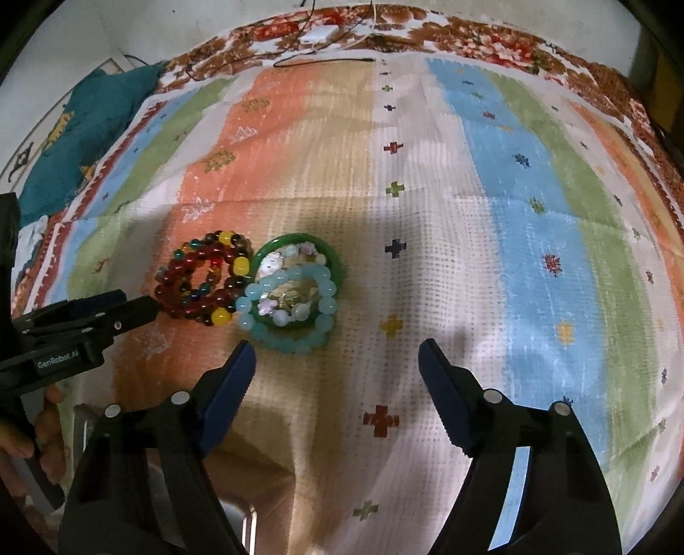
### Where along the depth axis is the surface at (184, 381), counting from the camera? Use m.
0.16 m

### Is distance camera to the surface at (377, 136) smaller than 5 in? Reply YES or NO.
NO

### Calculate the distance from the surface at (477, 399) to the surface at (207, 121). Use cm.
46 cm

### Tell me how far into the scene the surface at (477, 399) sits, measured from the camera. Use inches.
3 in

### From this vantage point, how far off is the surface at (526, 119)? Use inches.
10 in

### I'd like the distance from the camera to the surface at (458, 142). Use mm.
226 mm

